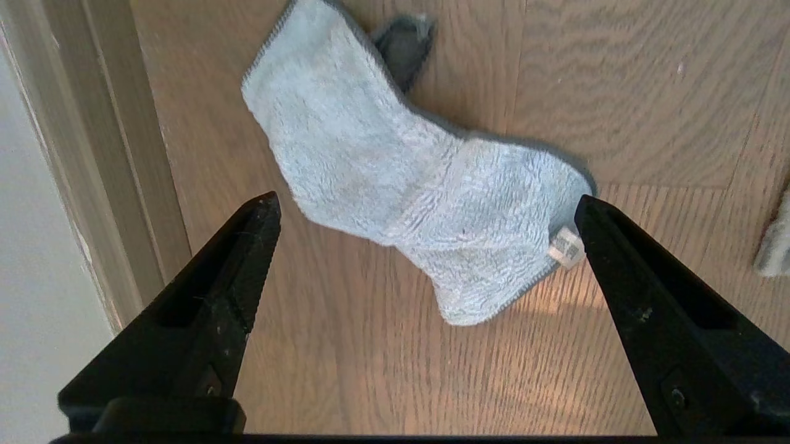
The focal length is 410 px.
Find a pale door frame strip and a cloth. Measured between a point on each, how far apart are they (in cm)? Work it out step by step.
Pale door frame strip: pixel (105, 155), depth ≈ 24.5 cm
Cloth: pixel (395, 155), depth ≈ 22.4 cm
Difference in the image plane ≈ 17.6 cm
Depth difference = 24.5 - 22.4 = 2.1 cm
Total distance = √(difference in the image plane² + depth difference²) = √(17.6² + 2.1²) = 17.7 cm
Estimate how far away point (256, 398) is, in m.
0.386
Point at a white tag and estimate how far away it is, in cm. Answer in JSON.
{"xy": [568, 246], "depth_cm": 24.7}
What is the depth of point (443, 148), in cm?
21.7
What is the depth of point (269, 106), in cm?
23.1
